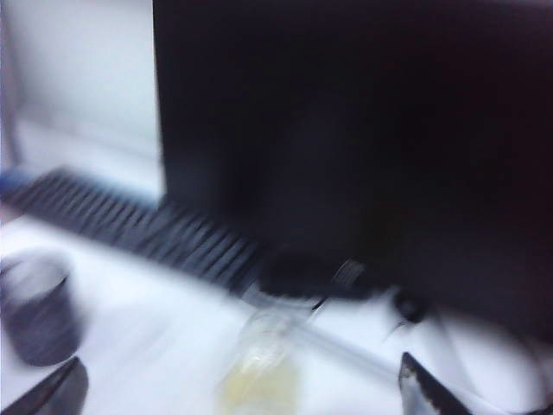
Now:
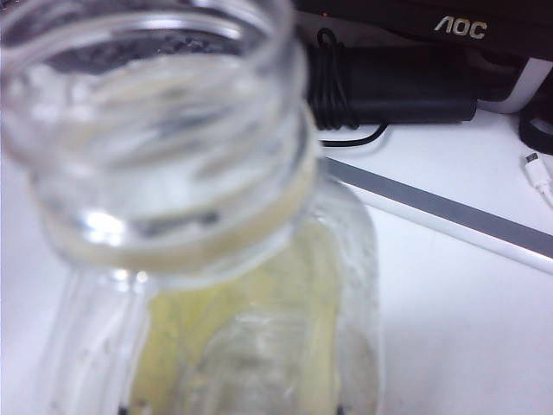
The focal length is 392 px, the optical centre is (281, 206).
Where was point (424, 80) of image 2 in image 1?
[346, 286]
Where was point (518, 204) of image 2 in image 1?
[390, 361]
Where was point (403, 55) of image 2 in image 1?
[336, 269]
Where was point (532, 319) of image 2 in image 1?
out of view
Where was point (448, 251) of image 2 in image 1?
[351, 385]
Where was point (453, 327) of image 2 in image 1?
out of view
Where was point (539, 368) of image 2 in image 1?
out of view
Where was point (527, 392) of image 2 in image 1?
out of view
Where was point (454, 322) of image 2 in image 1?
out of view
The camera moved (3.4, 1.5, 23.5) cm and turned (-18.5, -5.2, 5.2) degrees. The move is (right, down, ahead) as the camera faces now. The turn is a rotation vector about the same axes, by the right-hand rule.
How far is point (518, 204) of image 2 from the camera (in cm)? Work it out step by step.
In image 1: (390, 361)
Lens distortion: small
Corrected for the turn = (390, 361) rotated by (18.5, 5.2, -5.2) degrees = (429, 218)
Disparity in x = 429 - 518 = -89 px
Pixels from centre = 429 - 281 = 148 px
Depth = (focal length * move right - pixels from centre * move ahead) / disparity = (392 * 3.4 - 148 * 23.5) / (-89) = (1332.8 - 3478) / (-89) = -2145.2 / (-89) = 24.1 cm
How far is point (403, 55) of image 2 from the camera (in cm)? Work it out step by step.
In image 1: (336, 269)
Lens distortion: small
Corrected for the turn = (336, 269) rotated by (18.5, 5.2, -5.2) degrees = (373, 134)
Disparity in y = 134 - 55 = 79 px
Pixels from centre = 134 - 206 = -72 px
Depth = (focal length * move down - pixels from centre * move ahead) / disparity = (392 * 1.5 - (-72) * 23.5) / 79 = (588 - (-1692)) / 79 = 2280 / 79 = 28.9 cm
